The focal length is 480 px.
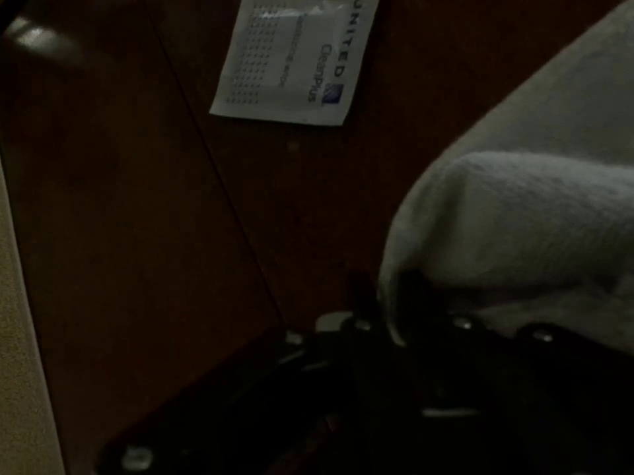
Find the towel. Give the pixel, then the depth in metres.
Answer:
(534, 223), 0.139 metres

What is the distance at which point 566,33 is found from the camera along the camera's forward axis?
0.535 feet

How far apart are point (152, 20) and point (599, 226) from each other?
0.256 meters

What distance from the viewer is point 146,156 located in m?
0.264

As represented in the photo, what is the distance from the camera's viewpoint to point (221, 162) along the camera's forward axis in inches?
9.21

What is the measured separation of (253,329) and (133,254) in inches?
3.56

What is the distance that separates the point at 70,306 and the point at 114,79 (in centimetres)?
13.8

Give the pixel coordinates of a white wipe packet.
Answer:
(296, 66)

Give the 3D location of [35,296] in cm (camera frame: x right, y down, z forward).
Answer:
(-17.7, 3.7, 29.9)

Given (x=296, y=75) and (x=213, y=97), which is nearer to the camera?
(x=296, y=75)

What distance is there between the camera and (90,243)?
0.278 metres

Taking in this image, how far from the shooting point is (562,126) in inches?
5.94

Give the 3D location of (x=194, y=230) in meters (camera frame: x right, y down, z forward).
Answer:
(-0.061, -0.003, 0.237)

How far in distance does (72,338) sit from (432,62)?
23.9 centimetres

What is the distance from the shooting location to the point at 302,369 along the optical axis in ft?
0.378

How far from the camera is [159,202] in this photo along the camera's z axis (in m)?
0.253

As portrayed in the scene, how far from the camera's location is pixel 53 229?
11.76 inches

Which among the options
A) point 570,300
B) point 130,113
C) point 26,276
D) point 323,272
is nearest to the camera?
point 570,300

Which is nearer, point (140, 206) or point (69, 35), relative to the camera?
point (140, 206)
